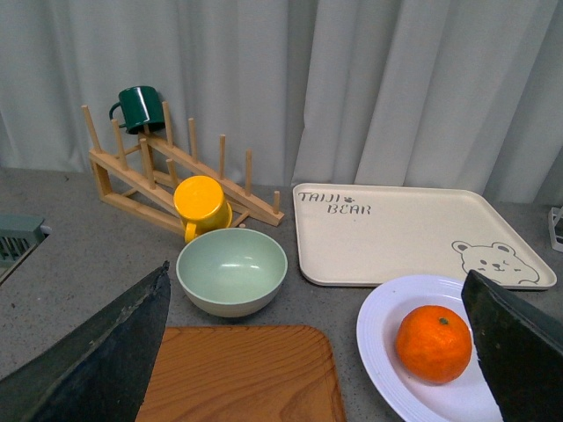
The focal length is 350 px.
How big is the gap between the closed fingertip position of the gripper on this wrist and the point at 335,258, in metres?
0.451

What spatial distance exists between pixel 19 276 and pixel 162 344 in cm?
25.4

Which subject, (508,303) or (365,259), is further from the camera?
(365,259)

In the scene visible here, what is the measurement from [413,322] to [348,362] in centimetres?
8.9

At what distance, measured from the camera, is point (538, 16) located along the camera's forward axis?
1.809 ft

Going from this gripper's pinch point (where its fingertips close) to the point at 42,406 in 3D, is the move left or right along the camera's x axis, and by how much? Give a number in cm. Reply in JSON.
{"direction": "left", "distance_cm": 4.8}

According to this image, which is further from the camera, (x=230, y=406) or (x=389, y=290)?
(x=389, y=290)

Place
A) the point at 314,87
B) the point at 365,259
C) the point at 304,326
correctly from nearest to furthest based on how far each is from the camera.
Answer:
the point at 304,326, the point at 365,259, the point at 314,87

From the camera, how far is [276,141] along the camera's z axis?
0.666 m

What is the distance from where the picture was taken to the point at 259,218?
619 millimetres

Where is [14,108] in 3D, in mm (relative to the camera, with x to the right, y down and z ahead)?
(-502, -204, 655)

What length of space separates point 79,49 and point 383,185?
613mm

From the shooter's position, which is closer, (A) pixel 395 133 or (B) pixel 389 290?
(B) pixel 389 290

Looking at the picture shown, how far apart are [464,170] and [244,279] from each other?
1.681 feet

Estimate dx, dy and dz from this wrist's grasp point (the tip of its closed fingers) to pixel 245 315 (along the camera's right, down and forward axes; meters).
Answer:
(-0.052, 0.097, 0.311)

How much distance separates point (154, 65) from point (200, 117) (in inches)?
4.57

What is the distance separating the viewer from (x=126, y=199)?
2.065ft

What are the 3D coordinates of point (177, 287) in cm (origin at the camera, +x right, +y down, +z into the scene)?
(-14.2, 9.6, 48.0)

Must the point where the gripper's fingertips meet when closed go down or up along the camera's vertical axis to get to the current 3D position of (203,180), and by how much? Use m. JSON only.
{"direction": "up", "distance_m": 0.068}

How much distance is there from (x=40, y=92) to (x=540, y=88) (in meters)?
0.910

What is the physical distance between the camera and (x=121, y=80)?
631mm

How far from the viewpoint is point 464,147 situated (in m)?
0.672

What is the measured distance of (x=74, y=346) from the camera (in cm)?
6.8

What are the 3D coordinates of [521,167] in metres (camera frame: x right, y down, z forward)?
(0.492, -0.101, 0.712)

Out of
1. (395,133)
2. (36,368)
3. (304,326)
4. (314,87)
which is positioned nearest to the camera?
(36,368)

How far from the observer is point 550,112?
0.645 m

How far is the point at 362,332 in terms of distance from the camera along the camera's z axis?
394mm
